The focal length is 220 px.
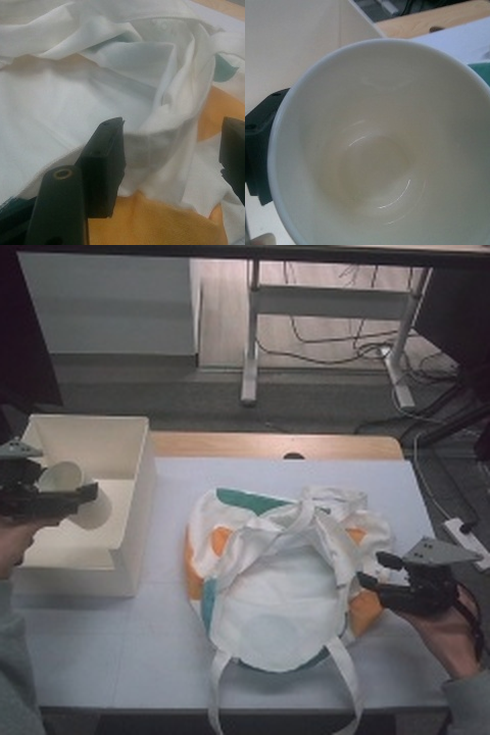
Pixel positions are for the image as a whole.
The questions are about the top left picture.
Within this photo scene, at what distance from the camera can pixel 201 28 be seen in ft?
0.628

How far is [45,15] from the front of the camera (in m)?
0.239

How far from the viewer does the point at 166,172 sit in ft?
0.399

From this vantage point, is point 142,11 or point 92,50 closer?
point 142,11

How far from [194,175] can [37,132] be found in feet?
0.474

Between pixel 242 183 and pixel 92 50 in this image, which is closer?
pixel 242 183

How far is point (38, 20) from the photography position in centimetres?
23.8

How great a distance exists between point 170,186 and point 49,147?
122 mm

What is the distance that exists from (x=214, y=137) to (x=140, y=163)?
95 mm

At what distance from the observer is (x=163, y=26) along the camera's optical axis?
0.213 meters

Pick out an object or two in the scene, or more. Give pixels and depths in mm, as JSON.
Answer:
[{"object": "bag", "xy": [39, 102], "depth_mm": 236}]

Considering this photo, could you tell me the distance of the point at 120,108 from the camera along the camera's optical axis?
0.733 ft

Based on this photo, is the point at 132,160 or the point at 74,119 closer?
the point at 132,160

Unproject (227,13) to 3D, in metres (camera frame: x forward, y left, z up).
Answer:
(0.399, -0.199, 0.208)

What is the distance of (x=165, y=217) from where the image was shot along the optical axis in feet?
0.409

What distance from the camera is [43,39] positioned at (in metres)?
0.246

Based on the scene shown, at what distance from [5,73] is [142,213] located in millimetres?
215

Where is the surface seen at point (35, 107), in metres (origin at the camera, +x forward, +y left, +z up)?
(0.230, 0.084, 0.014)
